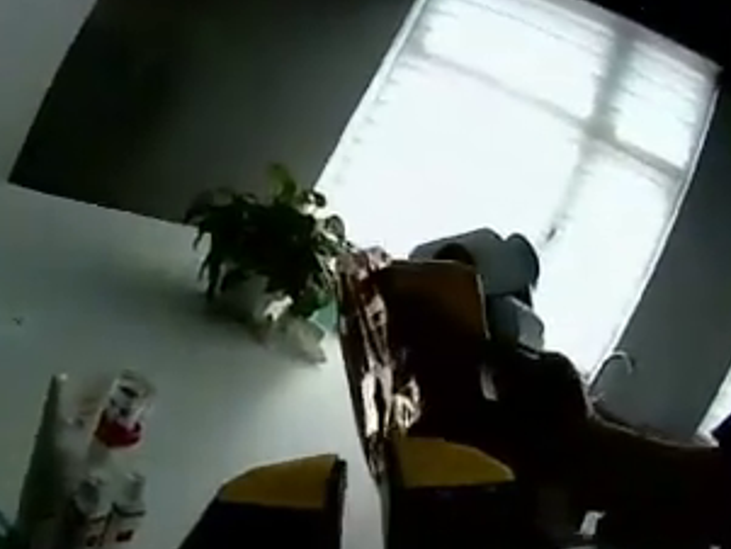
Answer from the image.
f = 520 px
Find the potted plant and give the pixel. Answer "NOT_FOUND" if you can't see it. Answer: (265, 248)
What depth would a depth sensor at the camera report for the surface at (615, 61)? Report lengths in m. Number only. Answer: 2.31
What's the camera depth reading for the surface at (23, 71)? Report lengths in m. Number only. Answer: 2.26
